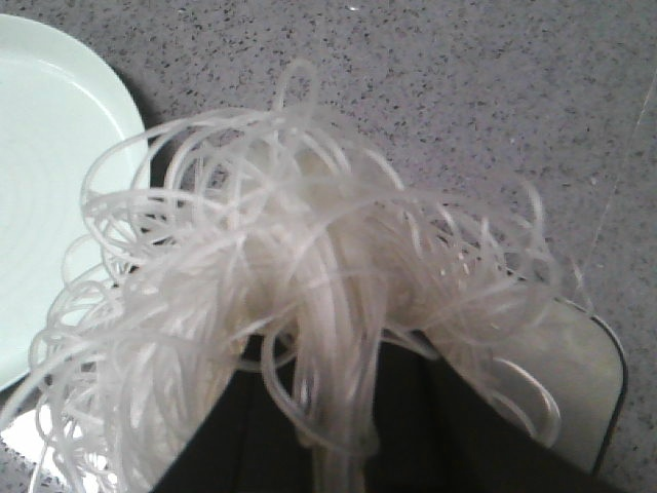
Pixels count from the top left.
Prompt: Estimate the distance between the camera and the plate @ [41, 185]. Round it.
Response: The camera is 9 inches from the plate @ [41, 185].

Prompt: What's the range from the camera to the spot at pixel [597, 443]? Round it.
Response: About 6 inches from the camera.

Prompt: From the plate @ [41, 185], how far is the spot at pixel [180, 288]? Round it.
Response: I get 5 inches.

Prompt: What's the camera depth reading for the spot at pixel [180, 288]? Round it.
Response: Around 5 inches.

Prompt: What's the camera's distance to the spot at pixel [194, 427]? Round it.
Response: Roughly 4 inches.

